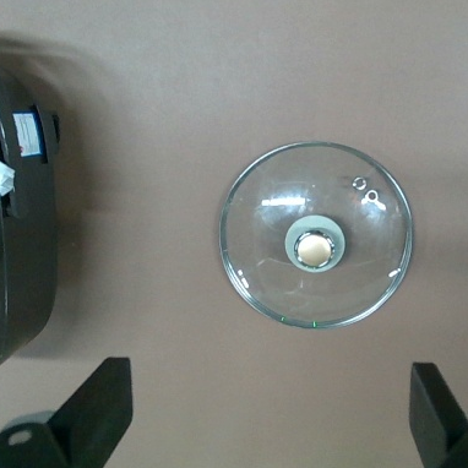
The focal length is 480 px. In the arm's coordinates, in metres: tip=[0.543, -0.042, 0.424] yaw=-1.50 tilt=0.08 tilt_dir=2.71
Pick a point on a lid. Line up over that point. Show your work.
Lid: pixel (315, 237)
Spot straight below the gripper: (307, 203)
Error right in the picture ≈ 0.010 m
Error up in the picture ≈ -0.031 m
Picture right, in the arm's axes = (cos(yaw), sin(yaw)) = (cos(-1.50), sin(-1.50)) = (0.071, -0.997)
Picture up, in the arm's axes = (-sin(yaw), cos(yaw)) = (0.997, 0.071)
Move = error right × picture right + error up × picture up = 0.010 × (0.071, -0.997) + (-0.031) × (0.997, 0.071) = (-0.030, -0.012) m
Target = tip + move = (0.543, -0.042) + (-0.030, -0.012) = (0.513, -0.054) m
Length of the move = √((-0.030)² + (-0.012)²) = 0.032 m
Lined up before the move (within 0.02 m)? 0.032 ≥ 0.02, so no
